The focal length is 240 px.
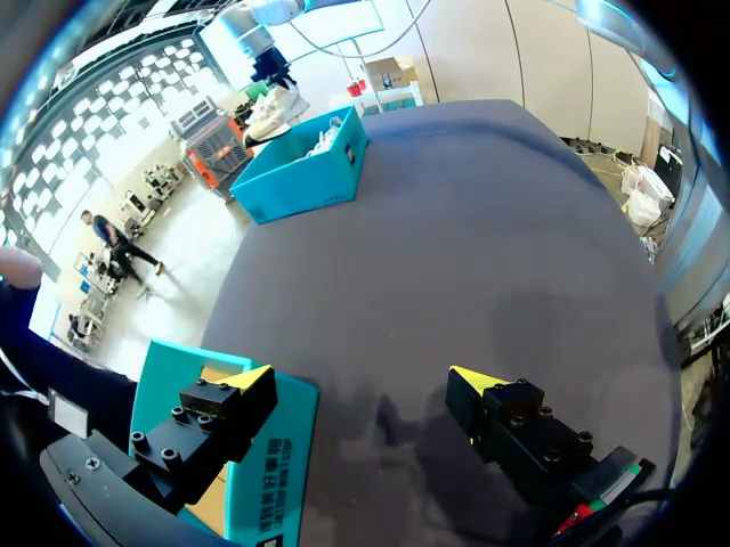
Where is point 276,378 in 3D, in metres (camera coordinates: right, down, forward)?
(-0.096, 0.112, 0.242)

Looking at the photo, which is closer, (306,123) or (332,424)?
(332,424)

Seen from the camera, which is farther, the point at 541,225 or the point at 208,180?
the point at 208,180

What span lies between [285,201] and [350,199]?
0.539 feet

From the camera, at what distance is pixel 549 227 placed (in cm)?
33.2

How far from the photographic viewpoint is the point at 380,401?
0.284 metres

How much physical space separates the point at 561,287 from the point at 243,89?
7.849m

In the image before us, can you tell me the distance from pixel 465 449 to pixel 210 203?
450.0 centimetres

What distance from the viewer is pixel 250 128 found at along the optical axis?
44.1 cm

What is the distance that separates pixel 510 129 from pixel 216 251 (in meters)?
2.772

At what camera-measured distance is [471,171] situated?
1.558 feet

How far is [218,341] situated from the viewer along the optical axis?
1.439 feet

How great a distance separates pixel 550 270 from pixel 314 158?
0.485 metres

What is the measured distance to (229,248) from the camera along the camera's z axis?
2.239 metres

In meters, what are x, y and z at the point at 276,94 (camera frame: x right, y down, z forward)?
(-0.214, -0.462, 0.441)

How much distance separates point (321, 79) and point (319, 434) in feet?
9.056

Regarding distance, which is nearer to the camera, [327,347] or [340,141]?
[327,347]

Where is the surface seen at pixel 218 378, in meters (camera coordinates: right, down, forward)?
(-0.279, 0.193, 0.379)

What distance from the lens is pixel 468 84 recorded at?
1.468 meters

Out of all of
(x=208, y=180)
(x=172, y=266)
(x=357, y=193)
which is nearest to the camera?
(x=357, y=193)

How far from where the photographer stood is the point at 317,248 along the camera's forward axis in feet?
1.602

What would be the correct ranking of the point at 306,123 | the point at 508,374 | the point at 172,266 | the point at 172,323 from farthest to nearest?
the point at 172,266 > the point at 172,323 > the point at 306,123 > the point at 508,374

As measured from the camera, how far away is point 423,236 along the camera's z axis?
1.360ft
